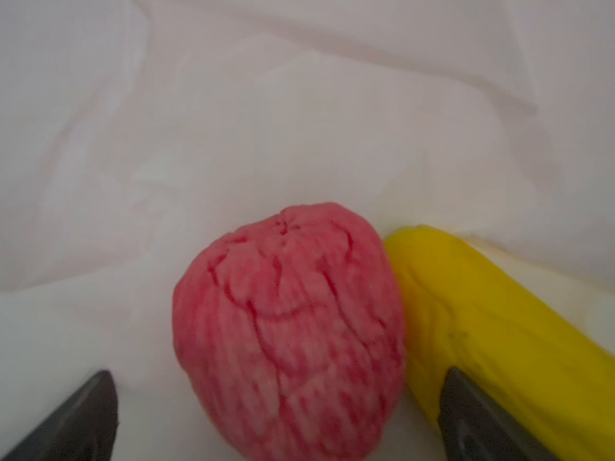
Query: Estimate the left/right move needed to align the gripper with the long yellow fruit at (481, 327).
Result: Right: 5.7 cm
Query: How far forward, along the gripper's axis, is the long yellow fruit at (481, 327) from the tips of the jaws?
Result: 0.8 cm
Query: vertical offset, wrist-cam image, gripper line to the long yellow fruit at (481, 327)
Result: Up: 1.3 cm
